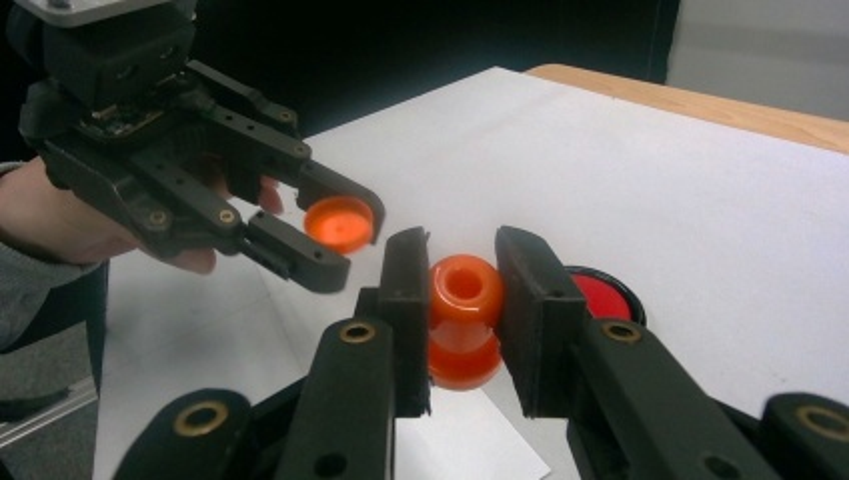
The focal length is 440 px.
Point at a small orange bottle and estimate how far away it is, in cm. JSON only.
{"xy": [467, 287], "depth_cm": 9.5}
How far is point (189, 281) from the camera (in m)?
0.328
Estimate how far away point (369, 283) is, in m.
0.291
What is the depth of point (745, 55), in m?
1.392
